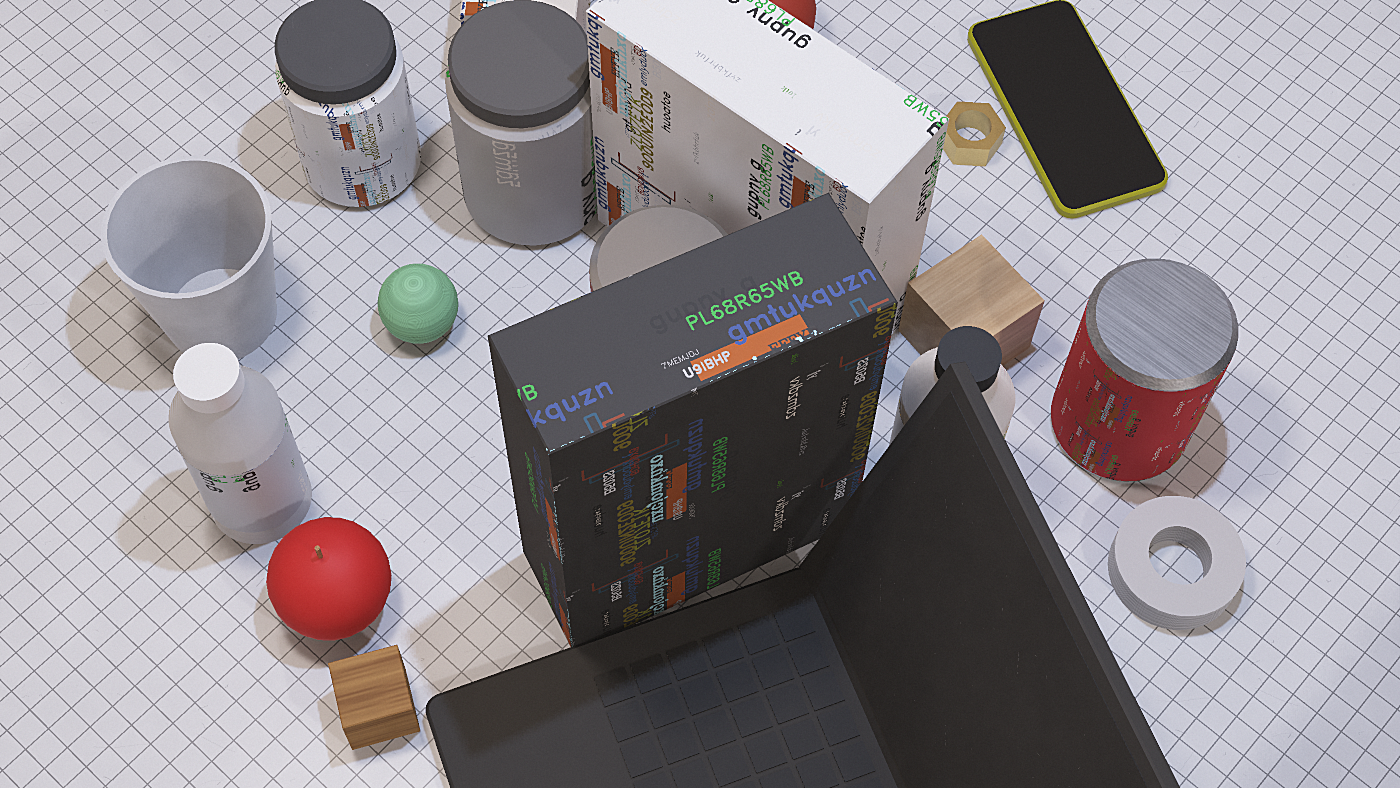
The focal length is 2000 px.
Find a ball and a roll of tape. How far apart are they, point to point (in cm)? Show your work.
Ball: pixel (417, 303), depth ~ 104.8 cm
Roll of tape: pixel (1188, 531), depth ~ 102.0 cm
Offset across the image ~ 41.4 cm
Depth offset = 104.8 - 102.0 = 2.8 cm
Distance = sqrt(offset across the image**2 + depth offset**2) = sqrt(41.4**2 + 2.8**2) = 41.5 cm
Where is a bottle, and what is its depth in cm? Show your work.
Pixel: (238, 446)
Opposite edges: (185, 462), (287, 423)
Span in the image = sqrt((287 - 185)**2 + (462 - 423)**2) = 109 px
Actual span ~ 5.1 cm
Distance from the camera = focal length * actual span / span in the image = 2000 * 5.1 / 109 = 93.6 cm
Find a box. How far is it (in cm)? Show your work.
Pixel: (756, 124)
Opposite edges: (590, 76), (930, 204)
Span in the image = sqrt((930 - 590)**2 + (204 - 76)**2) = 363 px
Actual span ~ 18.1 cm
Distance from the camera = focal length * actual span / span in the image = 2000 * 18.1 / 363 = 99.7 cm
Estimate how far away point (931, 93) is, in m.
1.164
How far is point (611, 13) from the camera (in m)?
0.955
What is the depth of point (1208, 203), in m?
1.131
